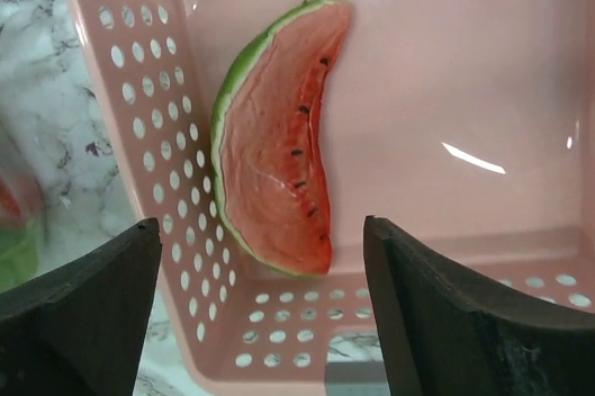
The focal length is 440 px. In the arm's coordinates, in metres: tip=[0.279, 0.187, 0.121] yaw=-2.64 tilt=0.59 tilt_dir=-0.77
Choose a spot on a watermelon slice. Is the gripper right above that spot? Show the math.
Watermelon slice: at (271, 186)
Going straight down, the gripper lands at: (303, 160)
Gap right in the image ≈ -0.015 m
Gap up in the image ≈ -0.011 m
Image right, in the arm's axes = (cos(yaw), sin(yaw)) = (cos(-2.64), sin(-2.64)) = (-0.877, -0.481)
Image up, in the arm's axes = (-sin(yaw), cos(yaw)) = (0.481, -0.877)
Move = gap right × image right + gap up × image up = -0.015 × (-0.877, -0.481) + (-0.011) × (0.481, -0.877) = (0.008, 0.017) m
New position = tip + move = (0.279, 0.187) + (0.008, 0.017) = (0.287, 0.204) m
Length of the move = √(0.008² + 0.017²) = 0.019 m
Lined up (within 0.02 m)? 0.019 < 0.02, so yes
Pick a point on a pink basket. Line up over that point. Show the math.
Pink basket: at (478, 128)
Going straight down, the gripper lands at: (303, 160)
Gap right in the image ≈ 0.088 m
Gap up in the image ≈ 0.015 m
Image right, in the arm's axes = (cos(yaw), sin(yaw)) = (cos(-2.64), sin(-2.64)) = (-0.877, -0.481)
Image up, in the arm's axes = (-sin(yaw), cos(yaw)) = (0.481, -0.877)
Move = gap right × image right + gap up × image up = 0.088 × (-0.877, -0.481) + 0.015 × (0.481, -0.877) = (-0.070, -0.055) m
New position = tip + move = (0.279, 0.187) + (-0.070, -0.055) = (0.209, 0.132) m
Length of the move = √((-0.070)² + (-0.055)²) = 0.089 m
Lined up before moving (within 0.02 m)? 0.089 ≥ 0.02, so no
